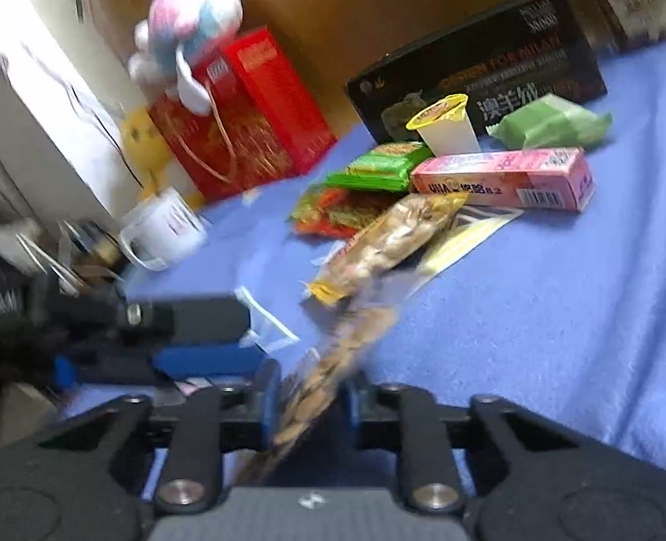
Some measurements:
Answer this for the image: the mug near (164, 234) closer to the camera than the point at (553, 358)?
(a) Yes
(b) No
b
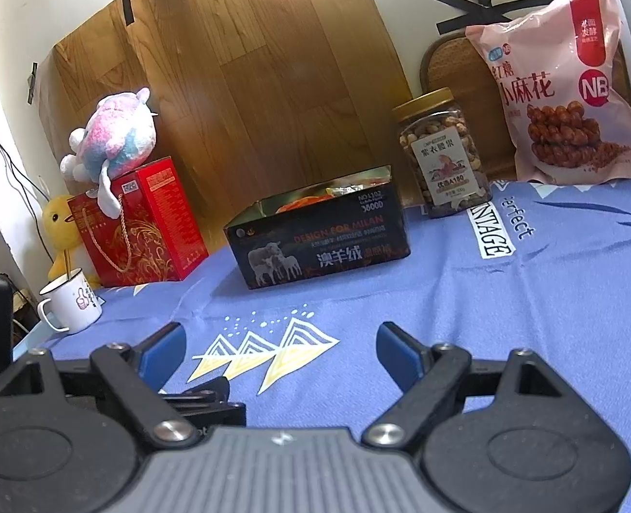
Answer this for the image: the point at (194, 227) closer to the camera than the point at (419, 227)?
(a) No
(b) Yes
a
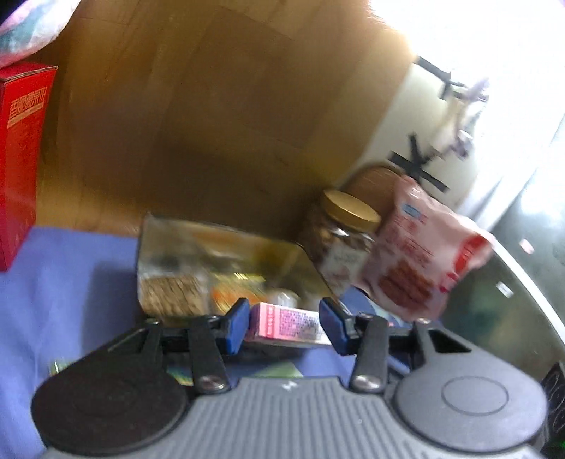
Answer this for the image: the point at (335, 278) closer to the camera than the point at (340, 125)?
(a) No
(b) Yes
a
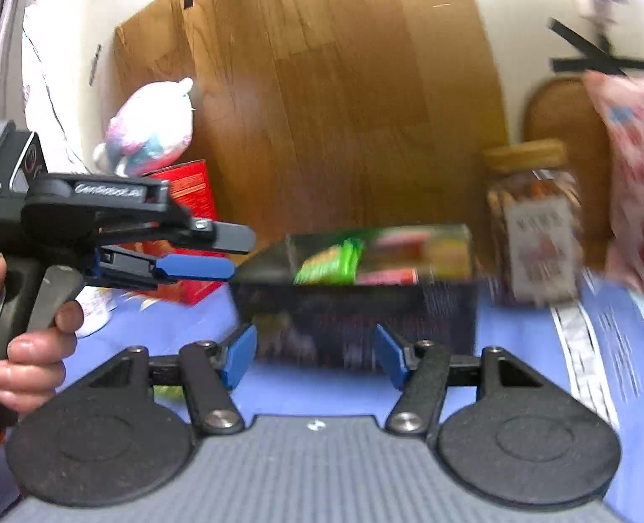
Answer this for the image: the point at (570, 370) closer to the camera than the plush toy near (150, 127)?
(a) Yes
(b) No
a
